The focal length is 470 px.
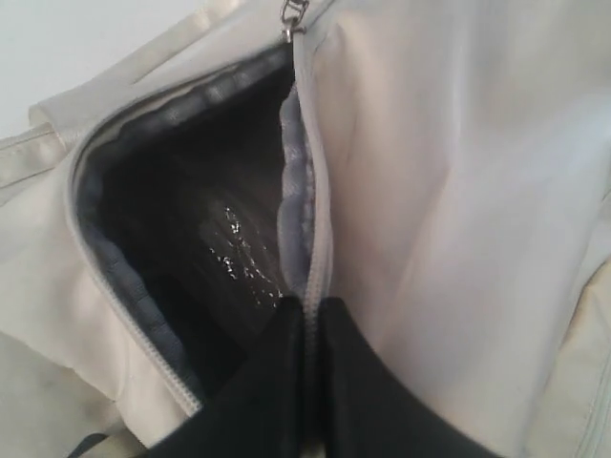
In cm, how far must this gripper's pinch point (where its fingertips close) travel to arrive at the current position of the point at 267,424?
5.3

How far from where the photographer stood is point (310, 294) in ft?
0.366

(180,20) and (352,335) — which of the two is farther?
(180,20)

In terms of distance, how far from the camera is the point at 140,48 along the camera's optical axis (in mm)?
380

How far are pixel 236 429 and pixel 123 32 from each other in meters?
0.397

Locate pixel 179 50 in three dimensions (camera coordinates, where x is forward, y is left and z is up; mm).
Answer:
(373, 98, 124)

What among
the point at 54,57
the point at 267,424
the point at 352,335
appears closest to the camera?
the point at 267,424

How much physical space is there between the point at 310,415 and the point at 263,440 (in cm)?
4.5

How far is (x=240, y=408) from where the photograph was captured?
7.1 cm

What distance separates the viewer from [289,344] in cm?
9.1

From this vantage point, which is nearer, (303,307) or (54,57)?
(303,307)

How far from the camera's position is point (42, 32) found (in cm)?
38.2

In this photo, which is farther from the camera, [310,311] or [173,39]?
[173,39]

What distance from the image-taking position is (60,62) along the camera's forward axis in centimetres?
37.0

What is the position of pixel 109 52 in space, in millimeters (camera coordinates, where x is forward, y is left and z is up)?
(380, 156, 124)

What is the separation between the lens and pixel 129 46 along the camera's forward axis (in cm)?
38.5

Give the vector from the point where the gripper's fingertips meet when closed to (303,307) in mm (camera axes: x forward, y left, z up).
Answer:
(-11, 2, 9)

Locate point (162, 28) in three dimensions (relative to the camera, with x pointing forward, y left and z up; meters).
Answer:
(0.400, 0.119, 0.151)

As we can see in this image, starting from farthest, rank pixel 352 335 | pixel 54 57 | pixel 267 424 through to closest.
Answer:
1. pixel 54 57
2. pixel 352 335
3. pixel 267 424

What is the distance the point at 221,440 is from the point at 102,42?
1.288ft

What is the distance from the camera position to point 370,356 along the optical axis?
0.088m

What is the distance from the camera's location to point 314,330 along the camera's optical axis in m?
0.106

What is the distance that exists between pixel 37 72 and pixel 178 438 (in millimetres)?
378

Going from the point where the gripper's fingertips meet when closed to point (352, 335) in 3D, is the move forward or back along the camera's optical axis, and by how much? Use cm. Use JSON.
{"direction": "back", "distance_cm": 2.4}

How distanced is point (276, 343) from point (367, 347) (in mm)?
18
